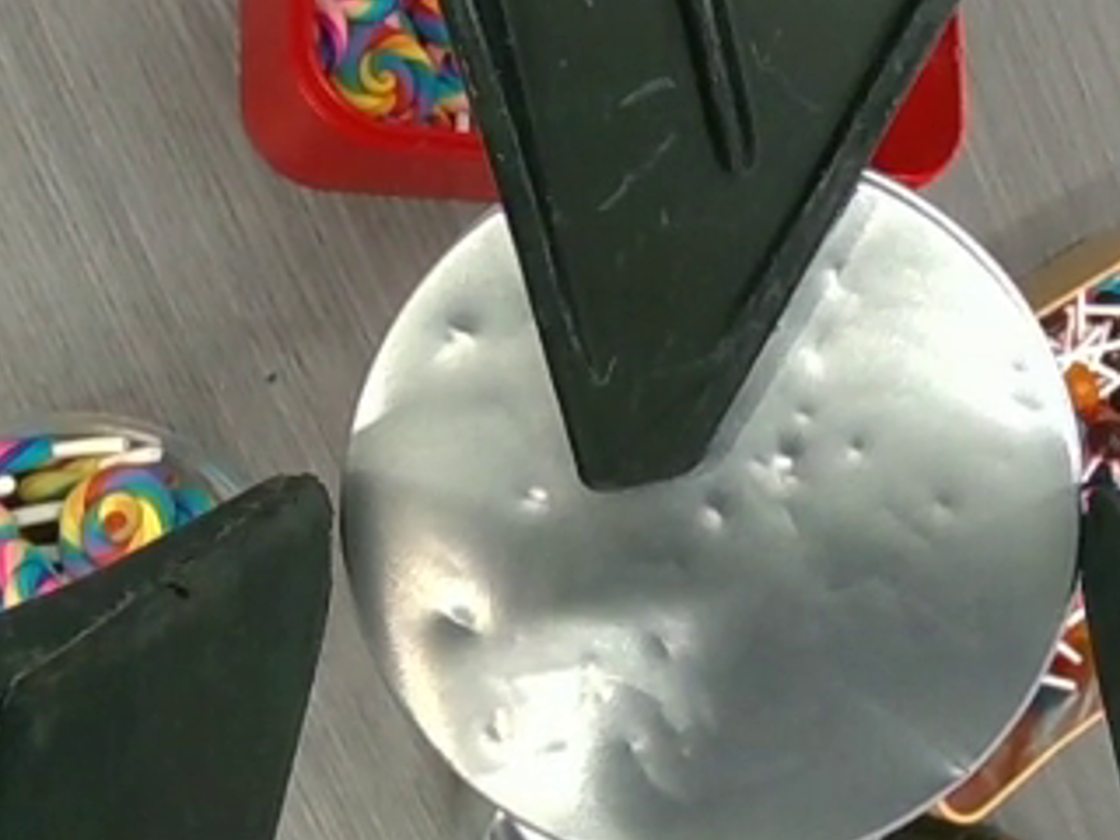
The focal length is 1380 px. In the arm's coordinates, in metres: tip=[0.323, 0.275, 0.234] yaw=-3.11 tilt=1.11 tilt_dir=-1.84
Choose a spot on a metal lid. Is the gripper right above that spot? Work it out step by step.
Metal lid: at (740, 663)
Spot straight below the gripper: (259, 545)
Gap right in the picture ≈ 0.004 m
Gap up in the picture ≈ -0.015 m
Picture right, in the arm's axes = (cos(yaw), sin(yaw)) = (cos(-3.11), sin(-3.11)) = (-1.000, -0.032)
Picture up, in the arm's axes = (-sin(yaw), cos(yaw)) = (0.032, -1.000)
Move = gap right * picture right + gap up * picture up = 0.004 * (-1.000, -0.032) + (-0.015) * (0.032, -1.000) = (-0.004, 0.015) m
Goal = tip + move = (0.323, 0.275) + (-0.004, 0.015) = (0.319, 0.290) m
Distance to move = sqrt((-0.004)^2 + 0.015^2) = 0.016 m
Lined up (within 0.02 m)? 0.016 < 0.02, so yes
